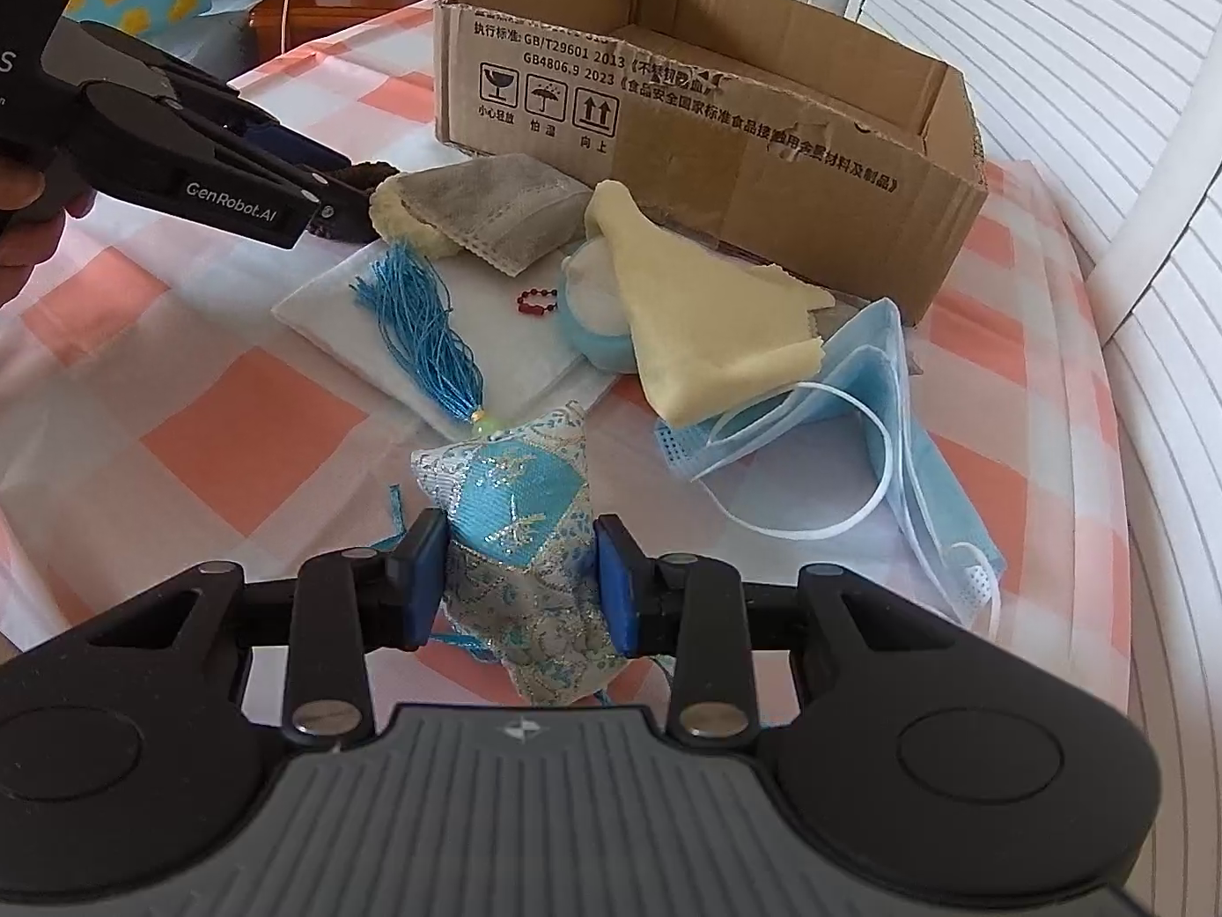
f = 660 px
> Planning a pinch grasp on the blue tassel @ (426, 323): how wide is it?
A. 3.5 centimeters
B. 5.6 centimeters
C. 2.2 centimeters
C
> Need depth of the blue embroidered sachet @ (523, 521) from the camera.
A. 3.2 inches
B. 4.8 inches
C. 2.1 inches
B
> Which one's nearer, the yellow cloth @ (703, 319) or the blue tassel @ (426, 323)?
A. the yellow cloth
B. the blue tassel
A
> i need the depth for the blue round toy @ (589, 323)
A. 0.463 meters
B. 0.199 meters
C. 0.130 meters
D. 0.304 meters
B
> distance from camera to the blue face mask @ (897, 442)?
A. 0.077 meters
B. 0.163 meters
B
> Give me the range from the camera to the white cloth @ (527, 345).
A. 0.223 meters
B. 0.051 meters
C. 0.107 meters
A
